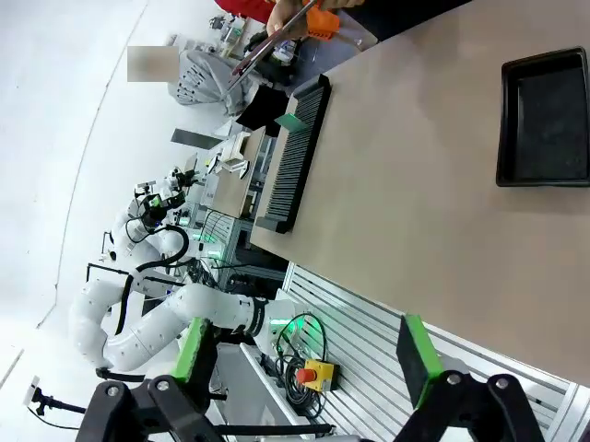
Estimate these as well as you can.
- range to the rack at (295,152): 97.0 cm
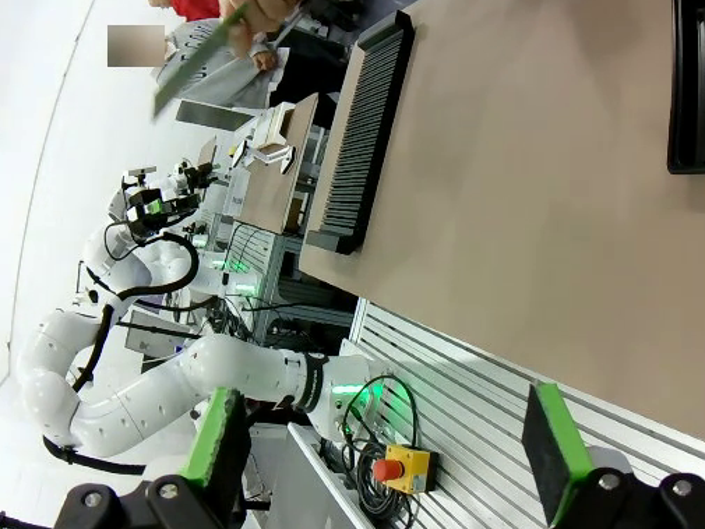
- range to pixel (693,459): 39.7 cm
